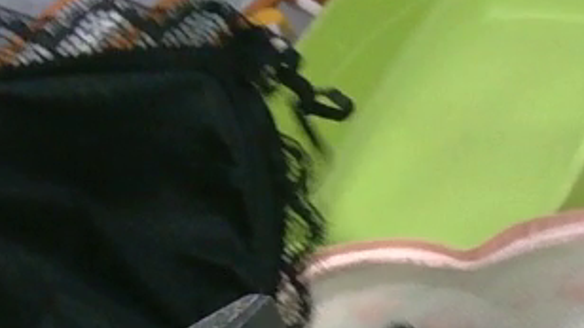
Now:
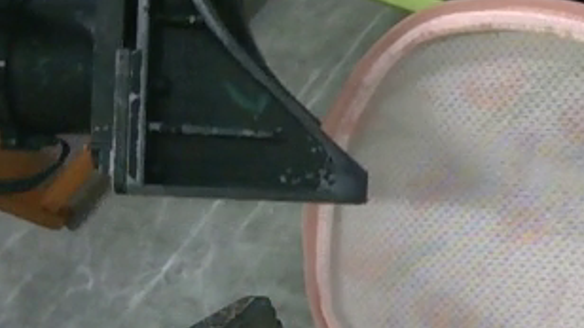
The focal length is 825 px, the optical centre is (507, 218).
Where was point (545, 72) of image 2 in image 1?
[408, 291]
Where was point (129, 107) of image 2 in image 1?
moved
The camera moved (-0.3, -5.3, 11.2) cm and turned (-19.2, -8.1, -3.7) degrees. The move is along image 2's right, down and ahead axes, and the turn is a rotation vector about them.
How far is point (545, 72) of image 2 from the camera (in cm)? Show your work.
Match in image 1: (408, 291)
Lens distortion: small
With the camera's turn undone = (408, 291) rotated by (19.2, 8.1, 3.7) degrees = (530, 7)
Shift in y = 7 − 72 = -65 px
Pixels from centre = 7 − 218 = -211 px
Depth = (focal length × move down − pixels from centre × move ahead) / shift = (825 × (-5.3) − (-211) × 11.2) / (-65) = (-4372.5 − (-2363.2)) / (-65) = -2009.3 / (-65) = 30.9 cm
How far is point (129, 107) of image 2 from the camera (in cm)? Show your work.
Match in image 1: it moved, so can't triangulate
Depth ≈ 28.3 cm
